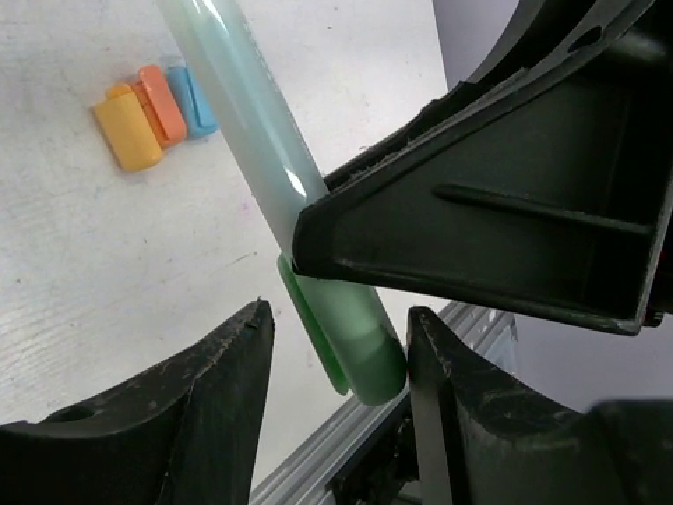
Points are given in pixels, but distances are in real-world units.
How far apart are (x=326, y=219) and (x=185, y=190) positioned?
0.795 ft

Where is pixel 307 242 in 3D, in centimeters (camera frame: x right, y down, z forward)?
(-0.6, -0.2, 12.0)

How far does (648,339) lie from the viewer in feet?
2.087

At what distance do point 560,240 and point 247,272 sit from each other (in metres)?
0.281

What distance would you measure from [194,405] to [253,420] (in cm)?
4.7

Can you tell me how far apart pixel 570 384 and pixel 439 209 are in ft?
2.262

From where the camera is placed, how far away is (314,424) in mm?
436

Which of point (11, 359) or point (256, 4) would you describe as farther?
point (256, 4)

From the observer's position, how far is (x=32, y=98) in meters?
0.274

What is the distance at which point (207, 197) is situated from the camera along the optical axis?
35.6 cm

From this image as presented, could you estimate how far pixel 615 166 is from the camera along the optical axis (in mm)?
125

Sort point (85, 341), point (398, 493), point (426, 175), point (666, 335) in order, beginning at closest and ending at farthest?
point (426, 175), point (85, 341), point (398, 493), point (666, 335)

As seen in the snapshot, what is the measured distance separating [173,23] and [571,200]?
97 mm

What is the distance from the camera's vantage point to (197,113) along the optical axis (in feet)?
1.084

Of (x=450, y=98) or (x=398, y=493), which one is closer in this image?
(x=450, y=98)

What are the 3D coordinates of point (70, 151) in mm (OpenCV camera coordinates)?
(-138, -53, 288)

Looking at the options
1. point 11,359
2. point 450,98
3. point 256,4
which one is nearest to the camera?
point 450,98

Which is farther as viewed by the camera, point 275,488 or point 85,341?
point 275,488

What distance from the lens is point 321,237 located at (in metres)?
0.120

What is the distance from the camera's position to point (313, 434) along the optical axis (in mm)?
435

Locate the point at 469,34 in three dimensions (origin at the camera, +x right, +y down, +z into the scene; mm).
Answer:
(151, -247, 613)

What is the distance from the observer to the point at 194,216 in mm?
348

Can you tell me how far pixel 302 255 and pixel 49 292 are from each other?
0.211 meters
